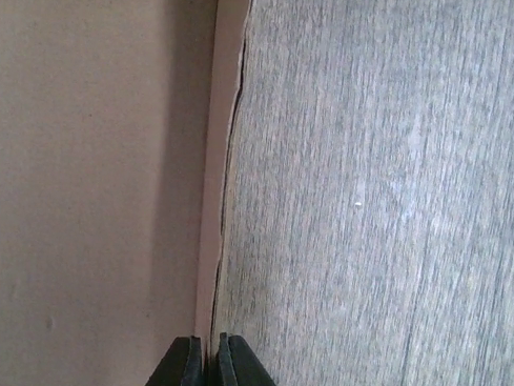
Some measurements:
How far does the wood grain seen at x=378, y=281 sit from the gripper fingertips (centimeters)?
7.2 cm

